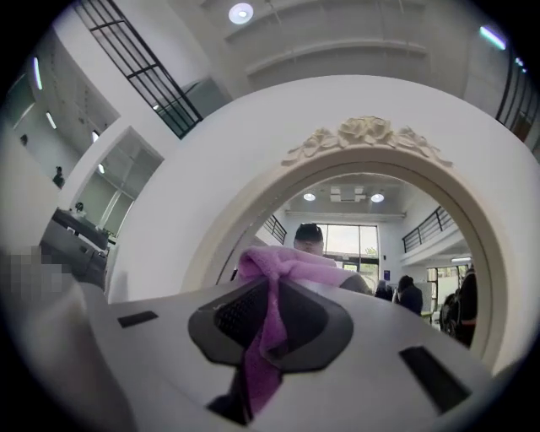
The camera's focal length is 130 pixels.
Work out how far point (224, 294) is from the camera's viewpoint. Approximately 67 mm.
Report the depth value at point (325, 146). Approximately 198 mm.
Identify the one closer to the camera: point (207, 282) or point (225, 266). Point (207, 282).
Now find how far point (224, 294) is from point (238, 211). Approximately 151 mm.
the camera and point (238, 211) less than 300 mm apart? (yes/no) Yes.
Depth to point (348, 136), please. Approximately 183 mm.
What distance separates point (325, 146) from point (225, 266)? Approximately 269 mm.
